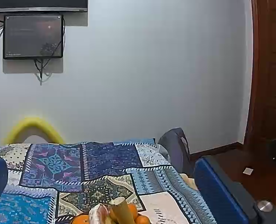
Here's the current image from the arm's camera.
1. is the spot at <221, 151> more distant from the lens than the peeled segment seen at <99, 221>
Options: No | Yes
Yes
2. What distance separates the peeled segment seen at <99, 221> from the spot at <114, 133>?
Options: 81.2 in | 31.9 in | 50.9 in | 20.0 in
50.9 in
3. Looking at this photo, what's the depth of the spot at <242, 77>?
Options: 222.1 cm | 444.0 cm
222.1 cm
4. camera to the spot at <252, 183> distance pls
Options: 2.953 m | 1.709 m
1.709 m
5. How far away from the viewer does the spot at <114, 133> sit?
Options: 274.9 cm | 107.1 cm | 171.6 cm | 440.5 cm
171.6 cm
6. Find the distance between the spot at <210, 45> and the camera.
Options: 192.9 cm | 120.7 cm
192.9 cm
